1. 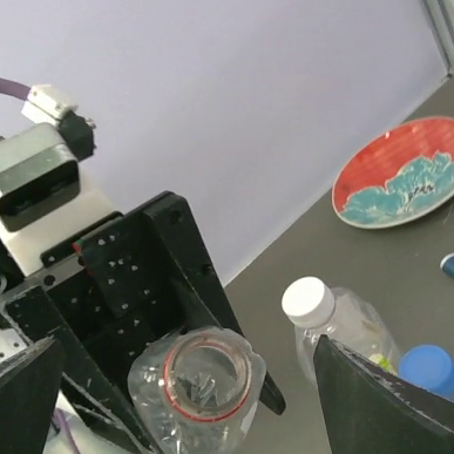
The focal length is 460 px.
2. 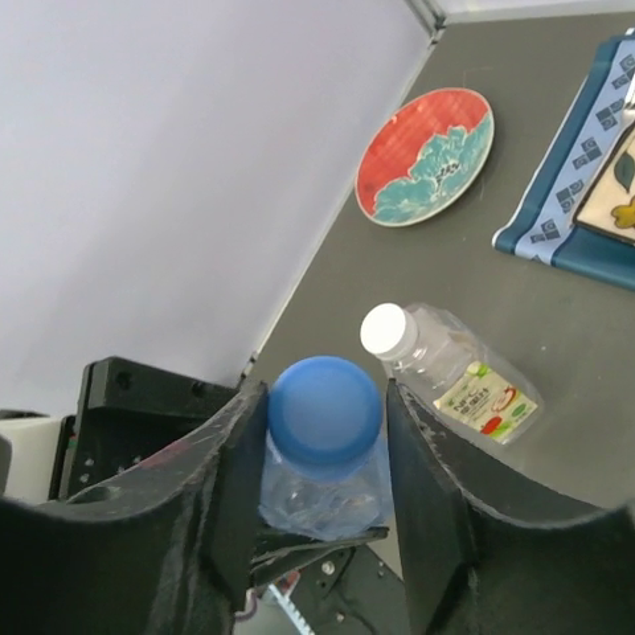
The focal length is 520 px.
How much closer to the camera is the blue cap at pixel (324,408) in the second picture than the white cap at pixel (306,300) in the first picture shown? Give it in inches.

9.1

